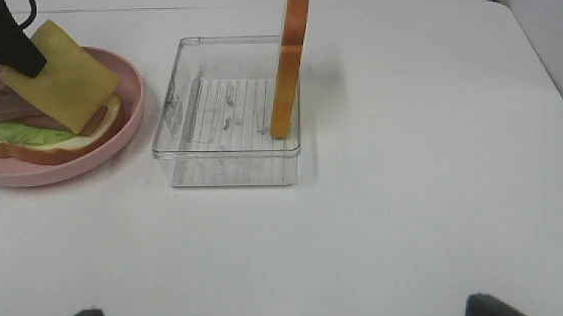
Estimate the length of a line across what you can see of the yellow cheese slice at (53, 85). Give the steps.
Physical size ≈ 7.2 cm
Edge pixels: (36, 105), (83, 50)
Size in the image = √((83 - 36)² + (105 - 50)²) = 72 px
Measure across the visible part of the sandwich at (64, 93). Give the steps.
Physical size ≈ 12.5 cm
Edge pixels: (11, 156), (94, 59)
Size in the image = √((94 - 11)² + (156 - 59)²) = 128 px
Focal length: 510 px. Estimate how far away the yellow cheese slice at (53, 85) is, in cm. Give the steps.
Depth = focal length · physical size / size in the image = 510 · 7.2 / 72 = 51.0 cm
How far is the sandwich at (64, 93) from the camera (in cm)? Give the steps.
Depth = focal length · physical size / size in the image = 510 · 12.5 / 128 = 49.8 cm
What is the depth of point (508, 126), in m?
0.520
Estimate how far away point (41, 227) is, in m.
0.455
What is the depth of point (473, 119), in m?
0.528
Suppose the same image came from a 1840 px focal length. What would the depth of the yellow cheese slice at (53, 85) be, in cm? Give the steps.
Depth = focal length · physical size / size in the image = 1840 · 7.2 / 72 = 184.0 cm
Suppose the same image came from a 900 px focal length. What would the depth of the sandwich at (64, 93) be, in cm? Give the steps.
Depth = focal length · physical size / size in the image = 900 · 12.5 / 128 = 87.9 cm
